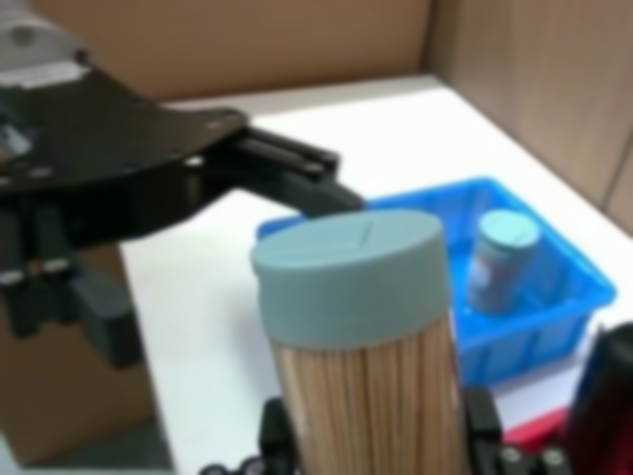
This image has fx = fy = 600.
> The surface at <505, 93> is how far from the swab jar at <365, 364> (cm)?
70.7 cm
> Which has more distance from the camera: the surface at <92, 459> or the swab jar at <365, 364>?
The surface at <92, 459>
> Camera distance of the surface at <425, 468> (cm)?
13.7 cm
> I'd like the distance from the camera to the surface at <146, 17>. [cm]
72.0 cm
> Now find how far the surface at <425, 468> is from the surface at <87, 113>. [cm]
16.4 cm
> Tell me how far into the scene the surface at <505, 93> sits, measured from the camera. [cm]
75.9 cm
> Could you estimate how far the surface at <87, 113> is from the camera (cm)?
21.7 cm
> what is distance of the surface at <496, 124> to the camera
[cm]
79.0 cm
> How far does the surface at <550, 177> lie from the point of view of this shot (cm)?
70.1 cm
